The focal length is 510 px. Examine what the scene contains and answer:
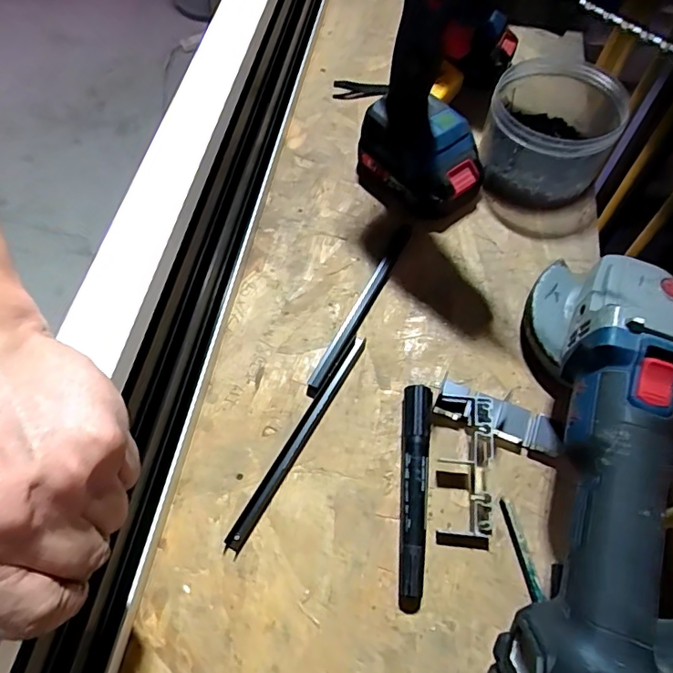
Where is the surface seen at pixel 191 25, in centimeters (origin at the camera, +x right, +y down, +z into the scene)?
(-66.3, -141.9, 231.8)

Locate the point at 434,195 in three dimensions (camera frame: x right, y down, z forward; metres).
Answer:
(0.087, -0.125, 0.451)

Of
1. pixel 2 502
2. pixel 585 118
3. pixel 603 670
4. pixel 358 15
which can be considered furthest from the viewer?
pixel 358 15

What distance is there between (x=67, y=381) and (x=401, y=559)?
0.226m

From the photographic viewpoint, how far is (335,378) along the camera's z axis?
0.392 metres

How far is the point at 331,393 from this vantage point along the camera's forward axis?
0.390m

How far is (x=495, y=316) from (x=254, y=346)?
20.1cm

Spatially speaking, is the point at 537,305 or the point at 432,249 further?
the point at 432,249

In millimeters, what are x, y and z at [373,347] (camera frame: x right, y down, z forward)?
(30, 9, 413)

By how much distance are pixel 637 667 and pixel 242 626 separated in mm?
217

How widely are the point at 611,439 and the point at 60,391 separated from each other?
278 millimetres

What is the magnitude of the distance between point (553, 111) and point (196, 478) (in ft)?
1.572

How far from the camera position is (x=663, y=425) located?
0.279 meters

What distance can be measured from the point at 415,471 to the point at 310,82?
1.482 feet

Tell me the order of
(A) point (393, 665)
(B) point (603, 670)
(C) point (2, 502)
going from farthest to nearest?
(A) point (393, 665)
(B) point (603, 670)
(C) point (2, 502)

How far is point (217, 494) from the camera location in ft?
1.174

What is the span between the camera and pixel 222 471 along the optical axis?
365 mm

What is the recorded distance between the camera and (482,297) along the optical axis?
431 mm

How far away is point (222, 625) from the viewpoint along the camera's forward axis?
32.0cm

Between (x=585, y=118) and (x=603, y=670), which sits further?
(x=585, y=118)

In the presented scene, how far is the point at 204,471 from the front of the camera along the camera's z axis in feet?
1.199

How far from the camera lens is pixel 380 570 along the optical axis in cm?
33.3

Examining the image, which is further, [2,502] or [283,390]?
[283,390]
